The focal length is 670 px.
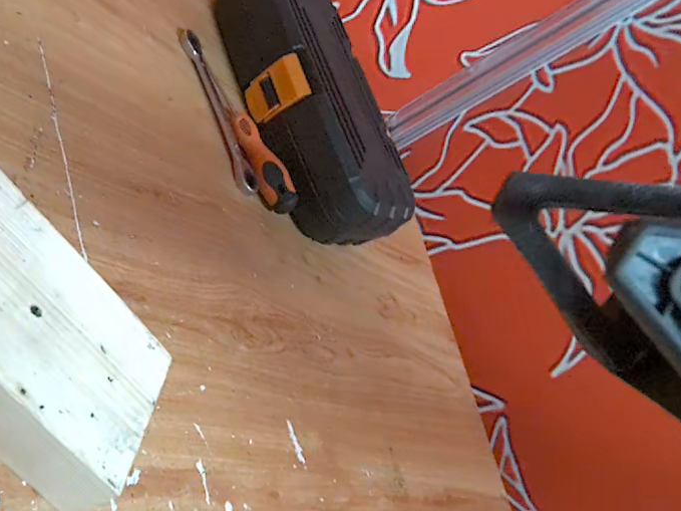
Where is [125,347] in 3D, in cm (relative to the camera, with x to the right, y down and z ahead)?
(-9.7, 3.9, 29.1)

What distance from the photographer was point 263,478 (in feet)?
1.342

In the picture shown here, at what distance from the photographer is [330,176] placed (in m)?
0.567

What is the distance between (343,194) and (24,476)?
0.360 metres

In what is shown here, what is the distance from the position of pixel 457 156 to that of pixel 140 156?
2.010 feet

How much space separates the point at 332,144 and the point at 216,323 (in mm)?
198

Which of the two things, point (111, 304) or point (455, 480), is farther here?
point (455, 480)

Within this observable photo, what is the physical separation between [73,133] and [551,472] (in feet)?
2.188

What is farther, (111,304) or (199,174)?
(199,174)

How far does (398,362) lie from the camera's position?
25.80 inches

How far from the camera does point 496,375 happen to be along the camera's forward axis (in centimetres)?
88.8

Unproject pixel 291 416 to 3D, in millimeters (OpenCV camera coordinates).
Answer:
(-36, 103, 465)

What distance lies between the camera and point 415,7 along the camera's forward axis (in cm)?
80.5

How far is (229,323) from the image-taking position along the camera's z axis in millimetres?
443

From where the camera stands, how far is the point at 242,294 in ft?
1.549

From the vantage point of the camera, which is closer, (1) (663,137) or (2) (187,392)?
(2) (187,392)

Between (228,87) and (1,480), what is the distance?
39.9cm

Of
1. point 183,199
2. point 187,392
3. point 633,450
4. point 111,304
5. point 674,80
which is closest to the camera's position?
point 111,304

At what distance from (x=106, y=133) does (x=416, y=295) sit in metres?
0.437

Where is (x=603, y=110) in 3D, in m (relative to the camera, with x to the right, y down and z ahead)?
(0.291, -0.158, 0.903)

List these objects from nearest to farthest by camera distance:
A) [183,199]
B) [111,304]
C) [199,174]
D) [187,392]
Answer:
[111,304], [187,392], [183,199], [199,174]

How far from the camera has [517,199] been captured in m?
0.251

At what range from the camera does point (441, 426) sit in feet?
2.231
